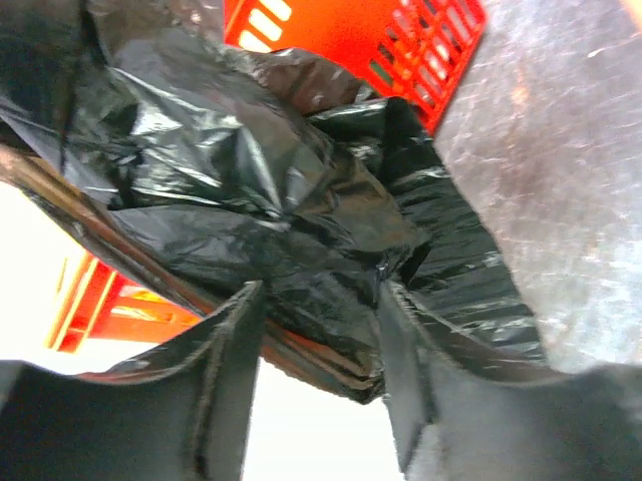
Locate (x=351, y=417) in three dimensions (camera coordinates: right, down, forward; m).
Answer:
(0.022, 0.156, 0.348)

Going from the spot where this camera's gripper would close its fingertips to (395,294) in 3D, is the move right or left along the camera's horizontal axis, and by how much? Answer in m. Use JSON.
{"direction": "right", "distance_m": 0.024}

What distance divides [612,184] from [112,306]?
33.6 cm

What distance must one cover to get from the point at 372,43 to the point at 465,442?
1.042ft

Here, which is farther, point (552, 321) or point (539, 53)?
point (539, 53)

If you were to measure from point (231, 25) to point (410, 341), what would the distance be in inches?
9.45

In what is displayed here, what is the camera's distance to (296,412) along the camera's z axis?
40.8cm

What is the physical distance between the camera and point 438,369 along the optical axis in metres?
0.071

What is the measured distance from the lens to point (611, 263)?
9.20 inches

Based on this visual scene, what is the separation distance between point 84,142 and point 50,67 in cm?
2.2

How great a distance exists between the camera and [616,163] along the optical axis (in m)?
0.251

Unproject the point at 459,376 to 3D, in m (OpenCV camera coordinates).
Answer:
(0.021, 0.021, 0.062)

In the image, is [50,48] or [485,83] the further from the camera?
[485,83]

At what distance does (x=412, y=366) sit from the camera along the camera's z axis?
0.091 m

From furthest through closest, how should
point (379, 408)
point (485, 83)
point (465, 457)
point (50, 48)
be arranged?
point (485, 83) > point (379, 408) > point (50, 48) > point (465, 457)

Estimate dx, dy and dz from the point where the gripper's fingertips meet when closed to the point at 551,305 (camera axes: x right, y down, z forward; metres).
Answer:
(0.147, 0.021, 0.102)

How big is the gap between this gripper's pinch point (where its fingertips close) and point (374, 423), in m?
0.224

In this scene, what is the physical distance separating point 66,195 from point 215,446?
0.092 m

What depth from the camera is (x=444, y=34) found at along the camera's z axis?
36.0 cm

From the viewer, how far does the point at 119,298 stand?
266 millimetres

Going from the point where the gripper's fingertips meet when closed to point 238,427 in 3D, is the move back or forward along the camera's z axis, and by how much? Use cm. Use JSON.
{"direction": "back", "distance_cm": 4.9}

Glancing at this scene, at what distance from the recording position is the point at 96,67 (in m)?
0.116

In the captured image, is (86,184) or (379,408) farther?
(379,408)

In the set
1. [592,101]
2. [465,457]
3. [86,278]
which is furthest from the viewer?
[592,101]

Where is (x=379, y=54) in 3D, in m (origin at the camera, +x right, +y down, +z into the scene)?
(0.043, -0.154, 0.321)

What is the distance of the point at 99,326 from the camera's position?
0.260 metres

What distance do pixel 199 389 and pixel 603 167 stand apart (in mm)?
288
